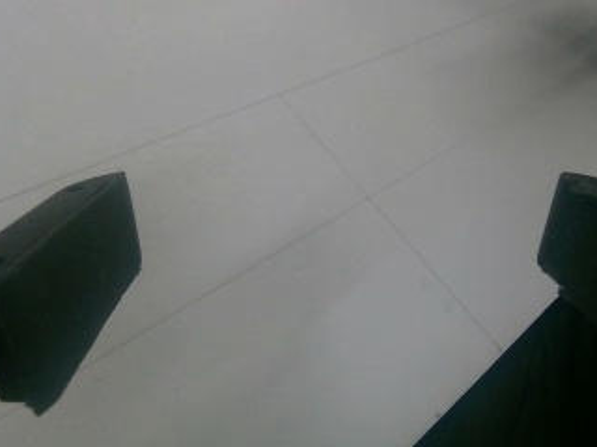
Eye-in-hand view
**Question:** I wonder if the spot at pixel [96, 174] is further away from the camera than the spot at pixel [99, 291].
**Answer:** Yes

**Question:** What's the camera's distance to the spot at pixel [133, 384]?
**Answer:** I'd estimate 16.9 cm.

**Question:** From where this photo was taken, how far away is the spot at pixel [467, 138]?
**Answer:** Roughly 27.5 cm from the viewpoint.

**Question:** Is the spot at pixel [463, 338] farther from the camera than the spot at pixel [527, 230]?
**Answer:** No

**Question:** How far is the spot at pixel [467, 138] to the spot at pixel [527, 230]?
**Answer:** Just about 7.4 cm.

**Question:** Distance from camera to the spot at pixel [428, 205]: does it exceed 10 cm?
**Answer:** Yes

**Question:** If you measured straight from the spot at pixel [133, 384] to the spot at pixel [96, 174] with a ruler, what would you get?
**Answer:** Looks like 11.0 cm.

